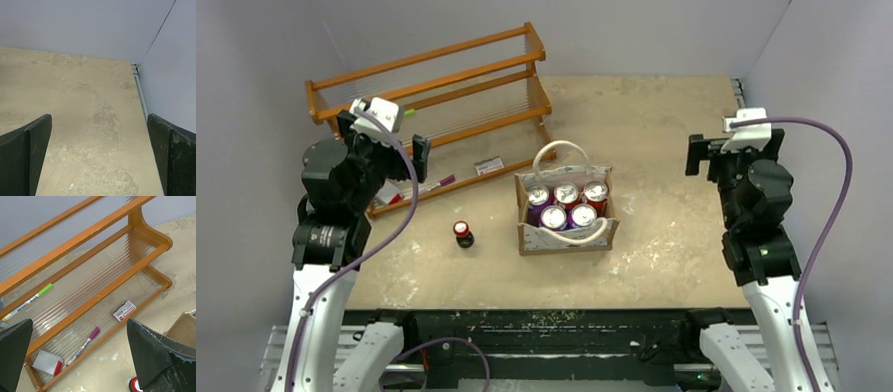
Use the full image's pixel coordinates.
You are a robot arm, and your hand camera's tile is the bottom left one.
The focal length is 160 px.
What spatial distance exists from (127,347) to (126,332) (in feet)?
0.140

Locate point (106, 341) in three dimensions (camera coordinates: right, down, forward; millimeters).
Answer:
(25, 138, 465)

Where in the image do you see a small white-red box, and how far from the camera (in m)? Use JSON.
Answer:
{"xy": [47, 363], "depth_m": 0.425}

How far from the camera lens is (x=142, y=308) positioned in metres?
0.508

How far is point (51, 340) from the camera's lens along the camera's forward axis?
0.482m

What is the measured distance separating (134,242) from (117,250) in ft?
0.179

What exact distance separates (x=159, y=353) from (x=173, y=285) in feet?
1.664

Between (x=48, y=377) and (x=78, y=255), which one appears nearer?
(x=48, y=377)

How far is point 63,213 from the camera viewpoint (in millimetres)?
320

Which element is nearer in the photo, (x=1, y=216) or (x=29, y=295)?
(x=29, y=295)

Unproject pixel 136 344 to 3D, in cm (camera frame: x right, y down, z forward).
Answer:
(2.9, 3.9, 12.2)

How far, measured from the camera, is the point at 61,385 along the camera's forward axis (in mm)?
415

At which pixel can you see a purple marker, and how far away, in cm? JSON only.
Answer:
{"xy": [83, 346], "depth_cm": 45.0}

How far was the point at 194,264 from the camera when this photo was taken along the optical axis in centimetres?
57.4

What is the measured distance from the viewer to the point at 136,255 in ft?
1.675

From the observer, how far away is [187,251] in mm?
610

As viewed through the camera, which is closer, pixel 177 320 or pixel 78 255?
pixel 177 320

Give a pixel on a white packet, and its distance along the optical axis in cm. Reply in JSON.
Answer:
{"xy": [124, 310], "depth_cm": 48.6}

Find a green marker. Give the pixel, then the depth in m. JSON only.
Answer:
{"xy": [29, 301], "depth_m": 0.373}

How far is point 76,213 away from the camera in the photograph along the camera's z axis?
1.052ft

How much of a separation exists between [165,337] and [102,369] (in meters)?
0.373
